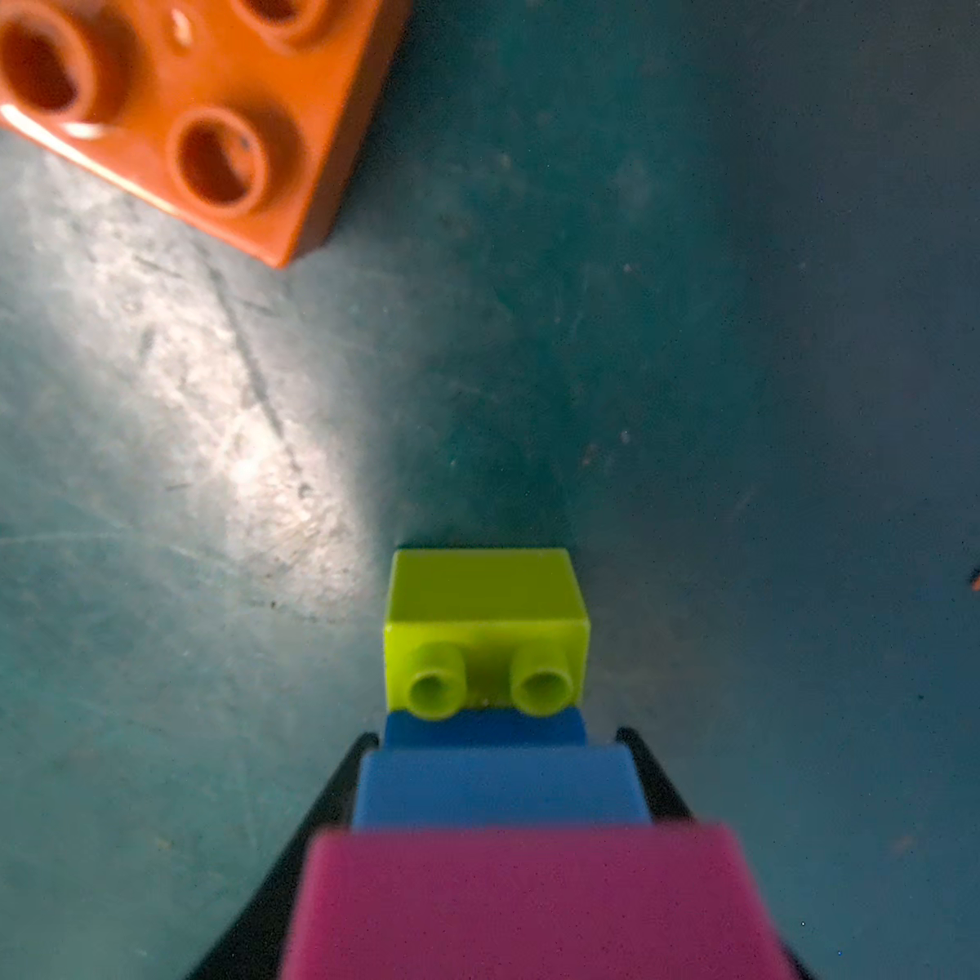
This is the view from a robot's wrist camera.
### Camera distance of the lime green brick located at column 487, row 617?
8.3 cm

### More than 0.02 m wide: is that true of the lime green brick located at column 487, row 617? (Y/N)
Y

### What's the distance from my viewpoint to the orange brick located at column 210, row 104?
5.8 cm

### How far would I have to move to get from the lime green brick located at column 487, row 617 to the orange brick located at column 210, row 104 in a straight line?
6.9 cm

